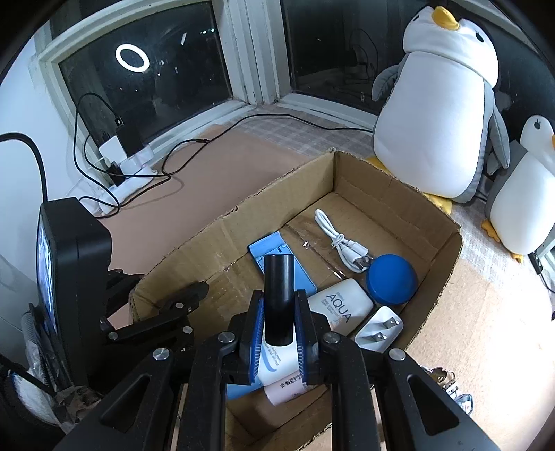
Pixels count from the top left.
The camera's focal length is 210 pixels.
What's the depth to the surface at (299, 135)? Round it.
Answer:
about 0.36 metres
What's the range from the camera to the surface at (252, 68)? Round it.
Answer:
about 0.39 metres
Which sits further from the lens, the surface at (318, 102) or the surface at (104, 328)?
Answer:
the surface at (318, 102)
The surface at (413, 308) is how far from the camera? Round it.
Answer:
about 0.15 metres
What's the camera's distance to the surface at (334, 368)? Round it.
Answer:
about 0.06 metres
